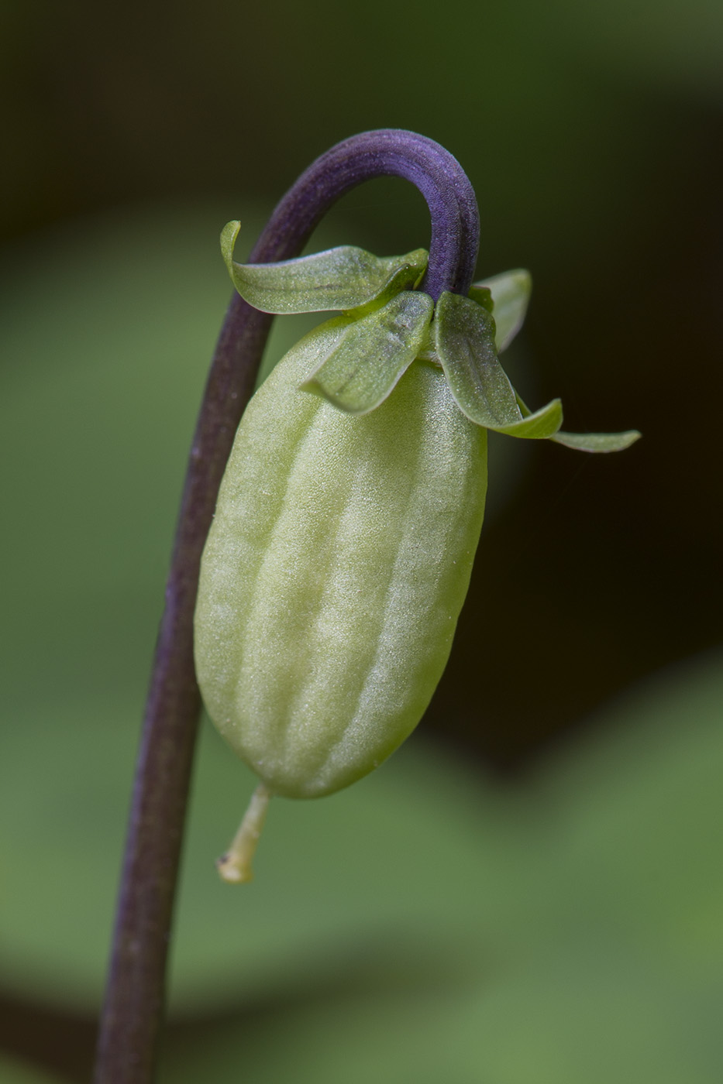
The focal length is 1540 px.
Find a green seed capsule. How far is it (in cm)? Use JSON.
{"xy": [335, 576], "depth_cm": 3.5}
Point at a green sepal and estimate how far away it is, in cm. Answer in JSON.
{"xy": [320, 276], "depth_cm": 3.6}
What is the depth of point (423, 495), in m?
0.04
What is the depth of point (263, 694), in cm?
3.6
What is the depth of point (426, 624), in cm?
3.6
